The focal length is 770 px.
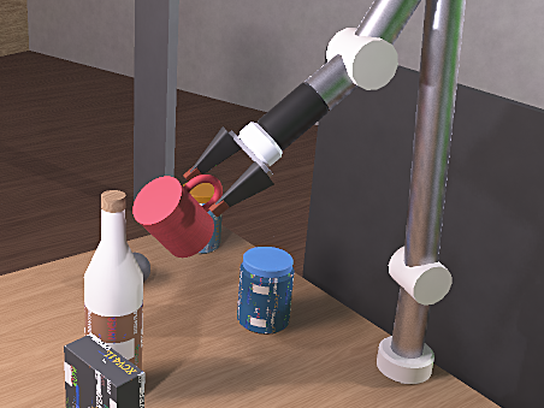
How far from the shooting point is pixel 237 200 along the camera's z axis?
0.90m

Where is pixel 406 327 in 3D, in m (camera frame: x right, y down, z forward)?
(0.188, 0.175, 1.122)

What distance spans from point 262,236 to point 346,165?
1.29m

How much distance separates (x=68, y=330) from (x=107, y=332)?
9.39 inches

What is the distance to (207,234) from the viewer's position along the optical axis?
92.2cm

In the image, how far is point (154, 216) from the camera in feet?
2.88

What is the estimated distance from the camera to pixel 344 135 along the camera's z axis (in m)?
1.65

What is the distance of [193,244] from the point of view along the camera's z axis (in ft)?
3.00

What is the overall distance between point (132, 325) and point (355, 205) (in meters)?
0.79

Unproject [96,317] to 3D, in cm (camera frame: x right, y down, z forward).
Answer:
(-22.2, 14.4, 96.6)

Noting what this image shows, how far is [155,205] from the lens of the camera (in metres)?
0.89

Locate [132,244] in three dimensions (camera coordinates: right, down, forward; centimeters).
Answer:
(-26.4, 7.8, 144.9)

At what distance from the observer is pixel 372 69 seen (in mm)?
901

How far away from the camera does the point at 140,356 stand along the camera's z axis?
3.353ft

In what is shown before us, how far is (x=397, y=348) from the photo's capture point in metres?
1.14
